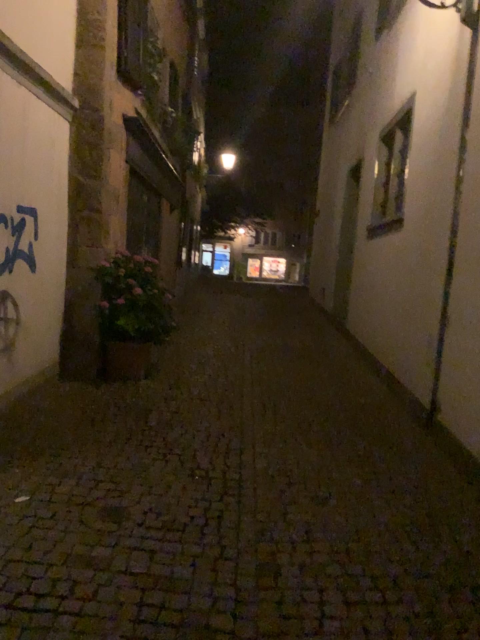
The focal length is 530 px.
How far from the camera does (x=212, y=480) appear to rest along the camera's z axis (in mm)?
3506

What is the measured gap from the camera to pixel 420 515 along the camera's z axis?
10.3ft

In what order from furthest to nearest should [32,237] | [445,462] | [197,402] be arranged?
[197,402] > [32,237] > [445,462]

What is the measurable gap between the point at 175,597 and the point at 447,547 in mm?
1468

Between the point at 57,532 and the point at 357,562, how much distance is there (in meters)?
1.53

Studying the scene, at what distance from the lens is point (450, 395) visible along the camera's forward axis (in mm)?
4098

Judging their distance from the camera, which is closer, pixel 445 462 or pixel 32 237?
pixel 445 462

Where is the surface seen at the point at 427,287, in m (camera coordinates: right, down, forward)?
(1.67, -0.23, 4.70)

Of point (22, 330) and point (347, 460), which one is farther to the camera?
point (22, 330)

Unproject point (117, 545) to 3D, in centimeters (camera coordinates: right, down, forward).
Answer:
(-61, 117, 267)

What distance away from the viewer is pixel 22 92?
393 cm

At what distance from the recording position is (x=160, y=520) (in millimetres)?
2945

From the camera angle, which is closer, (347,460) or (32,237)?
(347,460)

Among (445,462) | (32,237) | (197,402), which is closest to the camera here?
(445,462)

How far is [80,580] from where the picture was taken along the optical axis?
2.38 m

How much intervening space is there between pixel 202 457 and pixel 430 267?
2.57 m

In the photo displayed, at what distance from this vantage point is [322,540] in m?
2.85

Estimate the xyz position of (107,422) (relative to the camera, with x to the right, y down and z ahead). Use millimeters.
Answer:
(-1056, 879, 4258)

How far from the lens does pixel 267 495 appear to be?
335 cm

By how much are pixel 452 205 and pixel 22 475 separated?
3715 millimetres

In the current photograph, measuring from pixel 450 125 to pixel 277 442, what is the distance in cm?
304

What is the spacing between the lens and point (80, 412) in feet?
14.4

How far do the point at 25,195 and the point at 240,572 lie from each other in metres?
3.22
